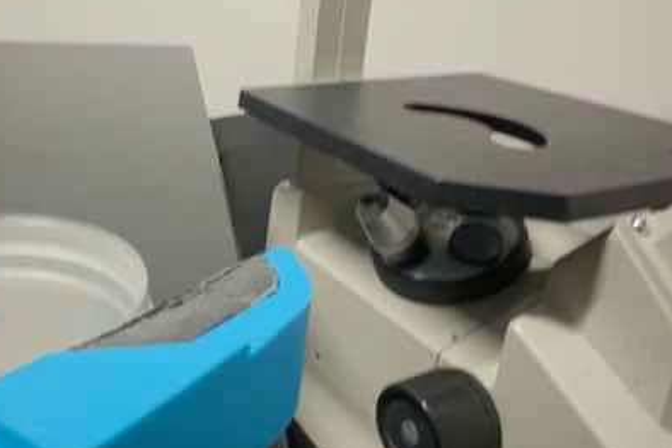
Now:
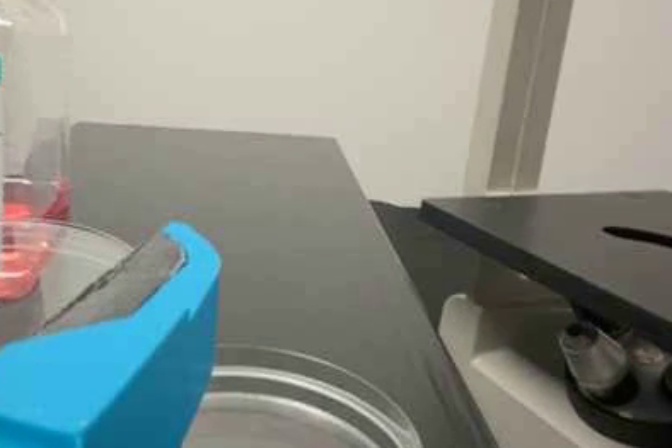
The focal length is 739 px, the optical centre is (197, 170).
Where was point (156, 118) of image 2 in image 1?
[26, 40]
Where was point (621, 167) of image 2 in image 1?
[478, 69]
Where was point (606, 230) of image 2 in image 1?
[407, 107]
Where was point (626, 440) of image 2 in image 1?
[421, 299]
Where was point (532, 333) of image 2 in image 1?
[352, 213]
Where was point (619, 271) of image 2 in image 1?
[402, 139]
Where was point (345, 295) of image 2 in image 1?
[149, 182]
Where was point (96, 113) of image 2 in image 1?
out of view
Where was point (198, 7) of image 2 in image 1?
out of view
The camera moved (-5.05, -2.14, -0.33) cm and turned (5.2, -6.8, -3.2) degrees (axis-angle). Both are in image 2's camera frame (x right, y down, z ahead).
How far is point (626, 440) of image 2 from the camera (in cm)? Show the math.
Same point in image 1: (421, 299)
Lens distortion: too large to triangulate
Depth by eye ≈ 34.2 cm
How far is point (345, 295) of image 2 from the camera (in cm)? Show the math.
Same point in image 1: (149, 182)
Lens distortion: small
Corrected for the turn = (149, 182) rotated by (-5.2, 6.8, 3.2) degrees = (234, 249)
Shift in x = 234 - 345 = -111 px
Pixels from centre = 234 - 197 = 37 px
Depth = (focal length × move right - pixels from centre × move ahead) / shift = (739 × (-5.05) - 37 × (-0.33)) / (-111) = (-3731.95 - (-12.21)) / (-111) = -3719.74 / (-111) = 33.5 cm
